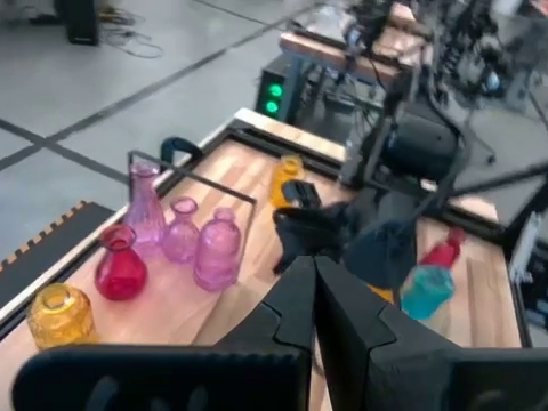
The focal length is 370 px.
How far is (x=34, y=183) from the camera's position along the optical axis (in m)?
1.880

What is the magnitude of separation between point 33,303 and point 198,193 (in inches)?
16.29

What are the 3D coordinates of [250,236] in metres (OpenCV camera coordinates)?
(-0.044, 0.060, 0.713)

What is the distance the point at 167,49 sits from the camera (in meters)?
3.532

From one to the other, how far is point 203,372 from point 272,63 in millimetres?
2652

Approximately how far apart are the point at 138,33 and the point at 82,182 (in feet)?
7.654

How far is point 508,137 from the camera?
379.4 cm

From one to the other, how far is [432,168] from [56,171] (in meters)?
2.087

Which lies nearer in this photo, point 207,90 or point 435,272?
point 435,272

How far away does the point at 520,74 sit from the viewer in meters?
2.853

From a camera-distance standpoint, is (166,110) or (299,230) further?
(166,110)

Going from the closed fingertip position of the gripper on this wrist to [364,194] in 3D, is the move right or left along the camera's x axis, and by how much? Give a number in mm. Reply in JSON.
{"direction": "right", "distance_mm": 82}

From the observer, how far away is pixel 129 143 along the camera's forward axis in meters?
2.301

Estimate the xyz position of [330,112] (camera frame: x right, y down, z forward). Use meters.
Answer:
(0.474, -0.776, 3.084)

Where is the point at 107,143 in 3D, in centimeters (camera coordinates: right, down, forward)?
(-100.2, -37.6, 225.5)

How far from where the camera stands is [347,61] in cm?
173.9

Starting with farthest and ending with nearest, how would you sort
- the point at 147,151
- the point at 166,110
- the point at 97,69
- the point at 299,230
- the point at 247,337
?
the point at 97,69
the point at 166,110
the point at 147,151
the point at 299,230
the point at 247,337

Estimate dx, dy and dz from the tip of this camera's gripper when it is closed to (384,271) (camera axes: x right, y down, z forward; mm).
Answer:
(86, 39, 219)

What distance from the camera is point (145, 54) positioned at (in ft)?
10.896

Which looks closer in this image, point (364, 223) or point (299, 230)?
point (364, 223)

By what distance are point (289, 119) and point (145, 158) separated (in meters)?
1.972

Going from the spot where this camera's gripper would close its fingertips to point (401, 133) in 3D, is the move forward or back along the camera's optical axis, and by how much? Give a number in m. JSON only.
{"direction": "forward", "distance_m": 0.224}

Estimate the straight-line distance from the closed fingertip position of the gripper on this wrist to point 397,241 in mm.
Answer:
230

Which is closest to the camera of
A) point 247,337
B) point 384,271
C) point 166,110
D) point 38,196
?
point 247,337

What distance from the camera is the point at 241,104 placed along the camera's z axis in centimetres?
302.2

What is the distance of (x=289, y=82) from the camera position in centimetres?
212.5

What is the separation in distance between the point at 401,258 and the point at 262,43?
4394mm
